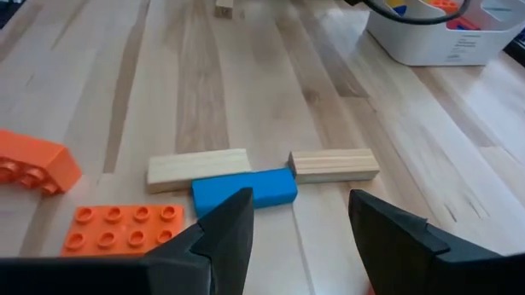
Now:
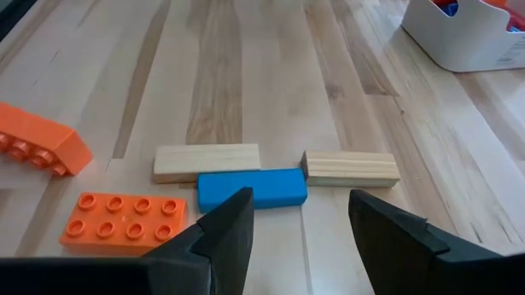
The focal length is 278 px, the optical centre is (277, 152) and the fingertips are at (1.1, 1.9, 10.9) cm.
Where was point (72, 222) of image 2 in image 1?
[71, 235]
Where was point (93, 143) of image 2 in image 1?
[82, 159]
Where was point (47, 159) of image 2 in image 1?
[38, 176]
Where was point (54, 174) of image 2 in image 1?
[44, 192]
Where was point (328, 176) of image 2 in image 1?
[314, 173]
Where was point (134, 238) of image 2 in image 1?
[136, 245]
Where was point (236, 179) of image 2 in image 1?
[228, 182]
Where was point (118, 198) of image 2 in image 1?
[116, 208]
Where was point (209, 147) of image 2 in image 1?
[199, 155]
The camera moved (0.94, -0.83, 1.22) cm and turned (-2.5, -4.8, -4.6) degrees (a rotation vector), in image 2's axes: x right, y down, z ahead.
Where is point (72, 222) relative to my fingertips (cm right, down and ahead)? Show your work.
Match in image 1: (71, 235)
Lens distortion: small
Without the rotation = (71, 235) rotated by (2.5, 4.8, 4.6) degrees = (102, 203)
Shift in x = 102 - 72 = 30 px
Pixels from centre = 102 - 277 = -175 px
Depth = (focal length · move right - pixels from centre · move ahead) / shift = (278 · 0.94 - (-175) · 1.22) / 30 = (261.32 - (-213.5)) / 30 = 474.82 / 30 = 15.8 cm
Right of the camera ≈ -11.8 cm
Down from the camera ≈ 4.0 cm
From the fingertips = (right, down, depth) - fingertips = (-11.8, 4.0, 15.8) - (1.1, 1.9, 10.9) = (-12.9, 2.1, 4.9) cm
Between the fingers? no
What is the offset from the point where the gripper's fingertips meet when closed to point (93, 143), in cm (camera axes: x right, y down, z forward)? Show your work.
Match in image 1: (82, 159)
Lens distortion: small
Without the rotation = (82, 159) rotated by (2.5, 4.8, 4.6) degrees = (115, 133)
Shift in x = 115 - 93 = 22 px
Pixels from centre = 115 - 277 = -162 px
Depth = (focal length · move right - pixels from centre · move ahead) / shift = (278 · 0.94 - (-162) · 1.22) / 22 = (261.32 - (-197.64)) / 22 = 458.96 / 22 = 20.9 cm
Right of the camera = (x - centre x) · depth / focal length = (93 - 277) · 20.9 / 278 = -13.8 cm
Down from the camera = (y - centre y) · depth / focal length = (143 - 152) · 20.9 / 278 = -0.7 cm
From the fingertips = (right, down, depth) - fingertips = (-13.8, -0.7, 20.9) - (1.1, 1.9, 10.9) = (-14.9, -2.6, 10.0) cm
Between the fingers? no
